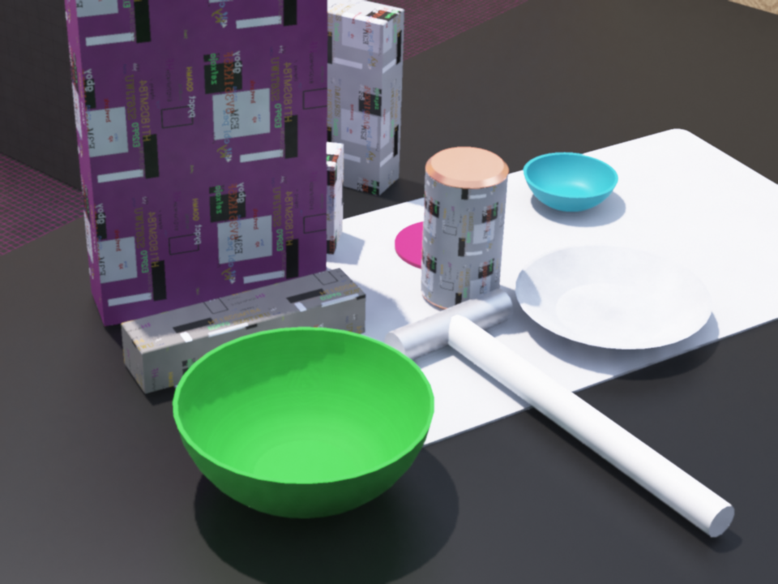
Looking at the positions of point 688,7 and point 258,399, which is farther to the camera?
point 688,7

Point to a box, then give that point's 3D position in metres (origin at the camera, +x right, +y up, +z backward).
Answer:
(365, 90), at (-0.021, 0.181, -1.376)

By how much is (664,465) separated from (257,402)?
11.53 inches

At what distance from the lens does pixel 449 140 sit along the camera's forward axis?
152.7 centimetres

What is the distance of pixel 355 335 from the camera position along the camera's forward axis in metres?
1.106

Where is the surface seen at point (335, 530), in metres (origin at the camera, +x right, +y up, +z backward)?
(-0.036, -0.161, -1.031)

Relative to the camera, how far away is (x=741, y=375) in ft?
3.928

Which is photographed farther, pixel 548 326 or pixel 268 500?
pixel 548 326

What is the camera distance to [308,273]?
1269mm

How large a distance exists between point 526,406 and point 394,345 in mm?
115

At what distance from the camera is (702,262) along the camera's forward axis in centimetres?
133.6

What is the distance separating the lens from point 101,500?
3.447 ft

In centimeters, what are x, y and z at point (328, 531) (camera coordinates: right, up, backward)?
(-4.1, -16.1, -103.0)

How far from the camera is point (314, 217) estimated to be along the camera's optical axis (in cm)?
124.3

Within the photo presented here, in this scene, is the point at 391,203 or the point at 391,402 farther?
the point at 391,203

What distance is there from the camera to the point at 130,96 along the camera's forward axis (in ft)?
3.712

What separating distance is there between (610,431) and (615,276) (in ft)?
0.792

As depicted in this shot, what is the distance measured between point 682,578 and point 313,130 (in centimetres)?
44.8
